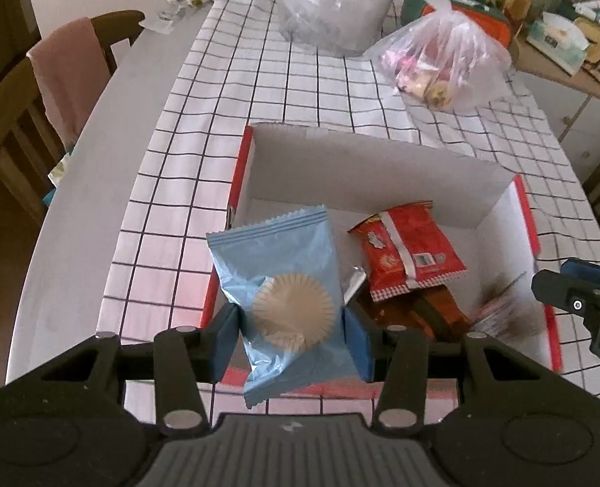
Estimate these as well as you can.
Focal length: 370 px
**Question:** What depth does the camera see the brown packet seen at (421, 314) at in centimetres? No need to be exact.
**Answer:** 30 centimeters.

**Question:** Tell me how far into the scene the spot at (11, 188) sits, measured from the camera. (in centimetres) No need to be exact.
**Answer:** 51 centimeters.

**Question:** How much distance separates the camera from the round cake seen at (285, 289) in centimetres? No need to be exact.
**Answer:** 14 centimeters.

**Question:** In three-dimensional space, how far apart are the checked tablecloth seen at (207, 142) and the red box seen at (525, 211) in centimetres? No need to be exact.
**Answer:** 36 centimeters.

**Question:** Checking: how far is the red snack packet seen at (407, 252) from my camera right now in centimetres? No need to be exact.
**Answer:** 33 centimeters.

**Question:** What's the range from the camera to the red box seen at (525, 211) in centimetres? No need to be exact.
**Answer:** 30 centimeters.

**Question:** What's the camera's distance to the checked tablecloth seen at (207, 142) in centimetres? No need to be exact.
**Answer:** 43 centimeters.

